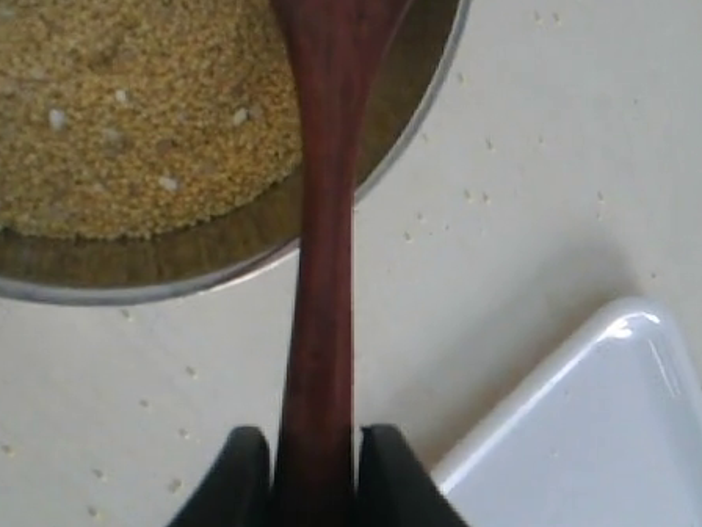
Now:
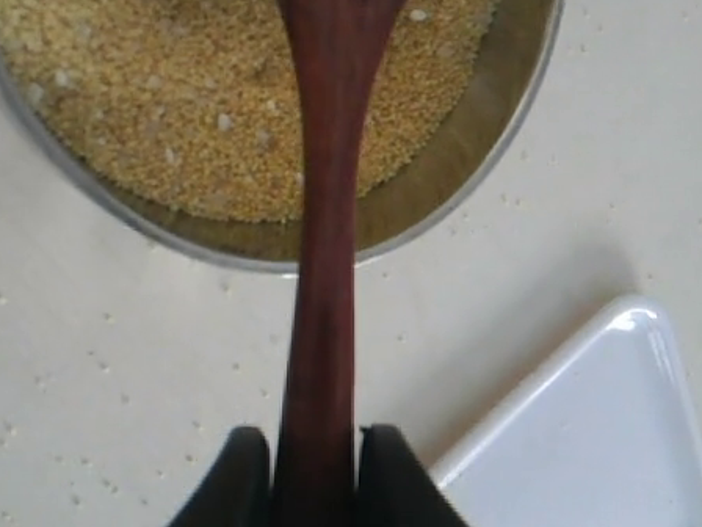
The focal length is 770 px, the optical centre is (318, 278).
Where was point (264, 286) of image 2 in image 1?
[170, 311]
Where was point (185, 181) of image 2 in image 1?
[9, 193]
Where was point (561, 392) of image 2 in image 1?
[551, 413]
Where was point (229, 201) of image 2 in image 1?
[74, 215]
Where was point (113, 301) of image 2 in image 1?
out of view
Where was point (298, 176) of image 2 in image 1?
[163, 181]
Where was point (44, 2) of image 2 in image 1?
out of view
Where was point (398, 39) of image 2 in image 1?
hidden
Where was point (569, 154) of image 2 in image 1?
[543, 143]
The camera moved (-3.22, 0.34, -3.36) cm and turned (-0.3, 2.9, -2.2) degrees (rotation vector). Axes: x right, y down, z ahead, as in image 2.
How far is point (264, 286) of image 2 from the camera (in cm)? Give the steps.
Match in image 1: (170, 311)
Lens distortion: small
Without the rotation = (170, 311) rotated by (0.3, -2.9, 2.2) degrees = (128, 301)
Parallax in x = 128 - 264 = -136 px
Pixels from centre = 128 - 318 = -190 px
Depth = (focal length · move right - pixels from centre · move ahead) / parallax = (770 · (-3.22) - (-190) · (-3.36)) / (-136) = (-2479.4 - 638.4) / (-136) = -3117.8 / (-136) = 22.9 cm
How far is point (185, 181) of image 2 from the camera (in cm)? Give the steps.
Match in image 1: (9, 193)
Lens distortion: small
Without the rotation = (9, 193) rotated by (0.3, -2.9, 2.2) degrees = (-34, 174)
Parallax in x = -34 - 185 = -219 px
Pixels from centre = -34 - 318 = -352 px
Depth = (focal length · move right - pixels from centre · move ahead) / parallax = (770 · (-3.22) - (-352) · (-3.36)) / (-219) = (-2479.4 - 1182.72) / (-219) = -3662.12 / (-219) = 16.7 cm
